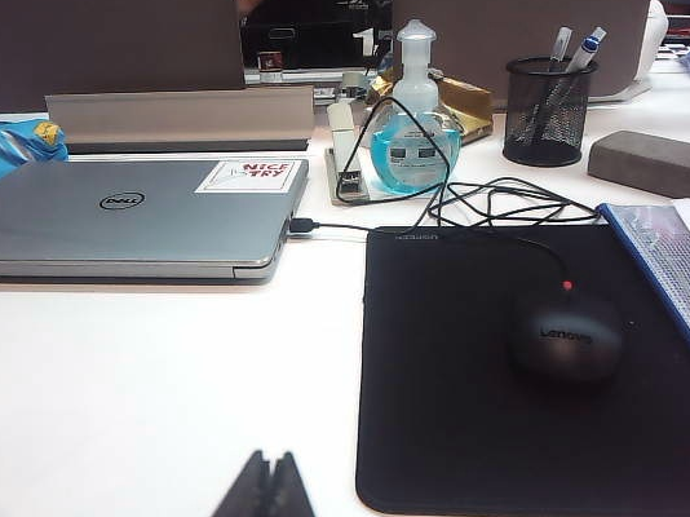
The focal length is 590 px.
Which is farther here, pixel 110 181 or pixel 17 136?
pixel 17 136

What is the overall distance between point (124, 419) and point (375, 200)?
321 mm

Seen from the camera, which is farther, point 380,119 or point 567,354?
point 380,119

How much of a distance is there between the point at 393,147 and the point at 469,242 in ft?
0.43

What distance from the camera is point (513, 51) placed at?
749 mm

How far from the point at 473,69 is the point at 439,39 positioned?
5.9 cm

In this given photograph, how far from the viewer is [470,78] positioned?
0.76 meters

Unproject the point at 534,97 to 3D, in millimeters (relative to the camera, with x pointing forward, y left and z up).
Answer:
(616, -197, 168)

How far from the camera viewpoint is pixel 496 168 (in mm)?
637

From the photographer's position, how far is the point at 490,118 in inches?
28.54

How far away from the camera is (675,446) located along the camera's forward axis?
0.29m

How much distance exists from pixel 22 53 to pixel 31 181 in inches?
12.77

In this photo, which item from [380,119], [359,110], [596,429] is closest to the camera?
[596,429]

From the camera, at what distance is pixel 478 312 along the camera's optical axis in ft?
1.30

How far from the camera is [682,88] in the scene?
0.89 m

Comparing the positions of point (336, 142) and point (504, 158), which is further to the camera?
point (504, 158)

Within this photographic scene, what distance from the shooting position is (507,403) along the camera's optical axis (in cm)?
32.0

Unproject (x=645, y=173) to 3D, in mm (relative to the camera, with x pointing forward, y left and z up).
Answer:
(562, -282, 80)

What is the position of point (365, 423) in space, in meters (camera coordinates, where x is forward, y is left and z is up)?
(0.312, -0.010, -0.087)

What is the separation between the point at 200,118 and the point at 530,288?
548 mm

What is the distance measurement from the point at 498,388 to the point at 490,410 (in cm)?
1.9

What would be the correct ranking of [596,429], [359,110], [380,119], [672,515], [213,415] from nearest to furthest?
[672,515] → [596,429] → [213,415] → [380,119] → [359,110]

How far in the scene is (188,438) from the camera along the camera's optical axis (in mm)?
311
